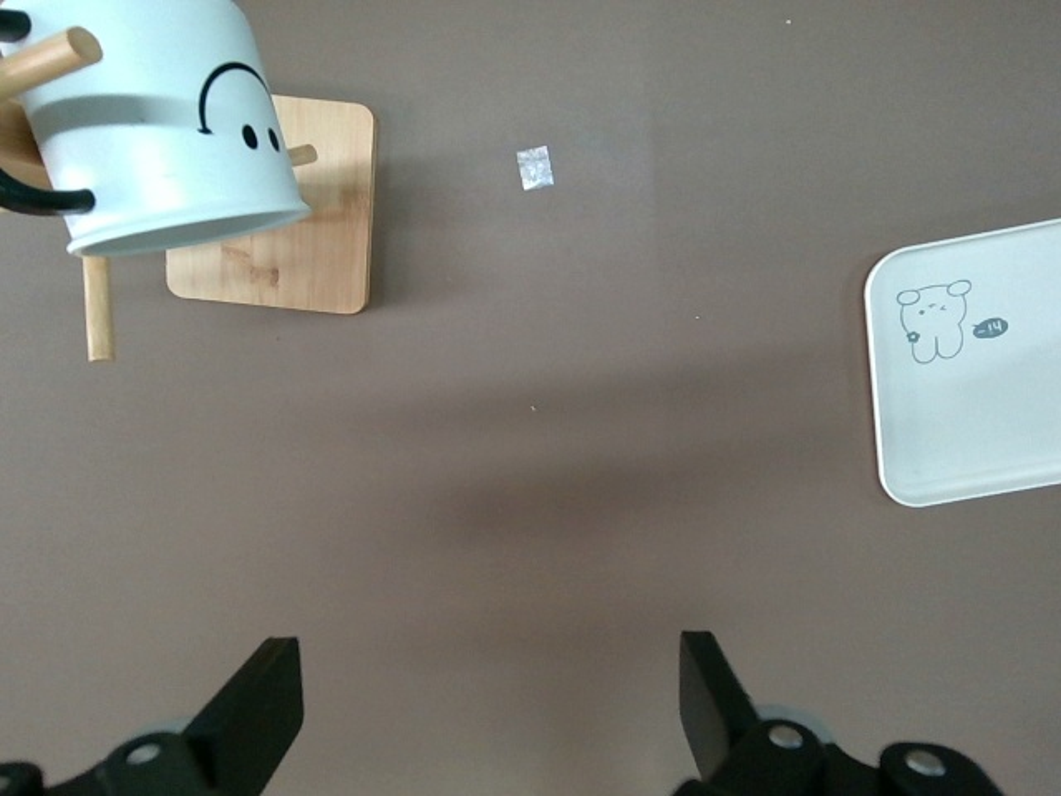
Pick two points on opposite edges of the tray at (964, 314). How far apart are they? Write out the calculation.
Actual size ≈ 21.8 cm
Edges: (961, 239), (980, 497)
Size in pixels = sqrt((980 - 961)^2 + (497 - 239)^2) = 259 px
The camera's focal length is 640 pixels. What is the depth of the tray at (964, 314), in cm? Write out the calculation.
Distance from the camera = focal length * actual size / size in pixels = 640 * 21.8 / 259 = 53.9 cm
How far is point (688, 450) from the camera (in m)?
0.543
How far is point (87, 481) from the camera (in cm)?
55.5
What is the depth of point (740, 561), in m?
0.562
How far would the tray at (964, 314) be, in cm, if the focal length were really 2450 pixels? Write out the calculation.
Distance from the camera = focal length * actual size / size in pixels = 2450 * 21.8 / 259 = 206.2 cm
